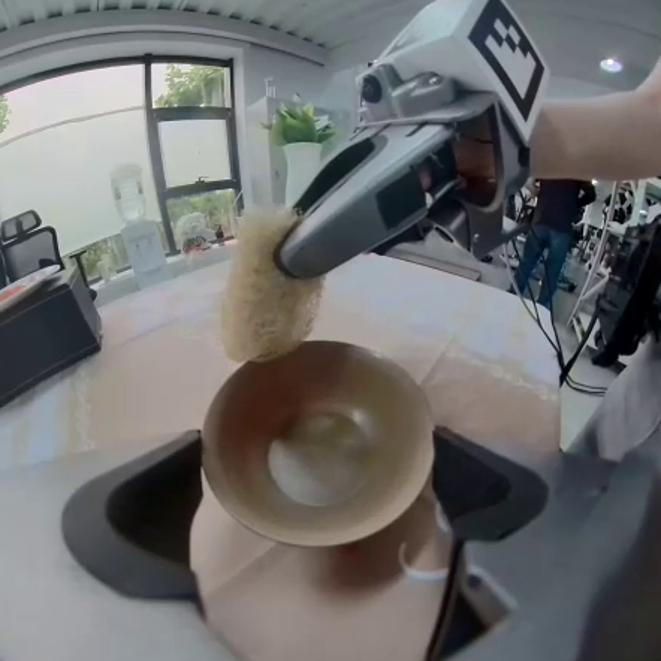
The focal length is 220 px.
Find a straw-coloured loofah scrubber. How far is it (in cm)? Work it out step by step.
Position in the image: (268, 299)
Opposite edges: (228, 277), (320, 297)
Apparent size = √((320 − 228)² + (297 − 277)²) = 94 px
Real size ≈ 5.1 cm
Depth = focal length × real size ÷ apparent size = 220 × 5.1 ÷ 94 = 11.9 cm
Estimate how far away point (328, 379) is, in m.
0.15
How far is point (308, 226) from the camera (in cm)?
9.5
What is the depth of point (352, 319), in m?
0.26
